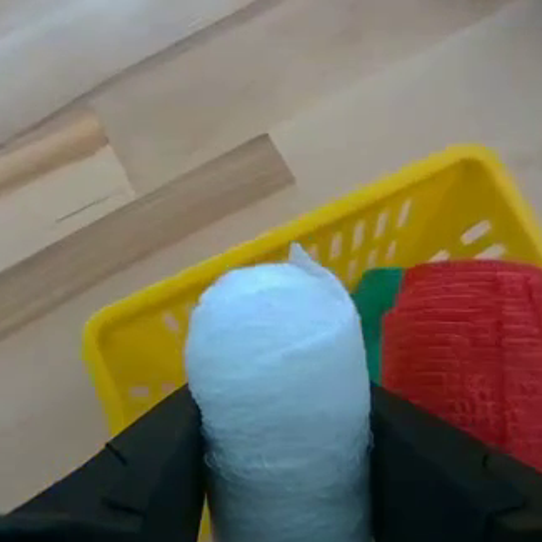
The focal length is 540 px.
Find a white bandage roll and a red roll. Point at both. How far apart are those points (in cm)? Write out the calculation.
White bandage roll: at (279, 384), depth ≈ 8.1 cm
Red roll: at (479, 357), depth ≈ 10.5 cm
Offset across the image ≈ 4.1 cm
Depth offset = 10.5 - 8.1 = 2.4 cm
Straight-line distance = √(offset across the image² + depth offset²) = √(4.1² + 2.4²) = 4.8 cm
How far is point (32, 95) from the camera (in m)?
0.208
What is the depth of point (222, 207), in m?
0.195
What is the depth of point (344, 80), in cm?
20.0
